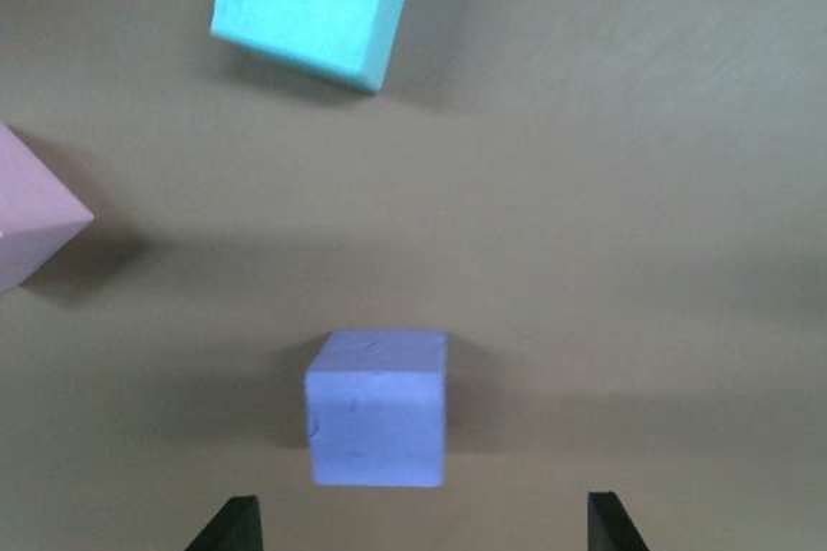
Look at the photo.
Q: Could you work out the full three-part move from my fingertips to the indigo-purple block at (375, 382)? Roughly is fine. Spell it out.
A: left three centimetres, then up two centimetres, then forward seven centimetres
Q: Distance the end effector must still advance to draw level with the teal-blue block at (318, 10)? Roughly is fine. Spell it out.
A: five centimetres
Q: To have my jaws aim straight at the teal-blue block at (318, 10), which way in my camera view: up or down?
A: up
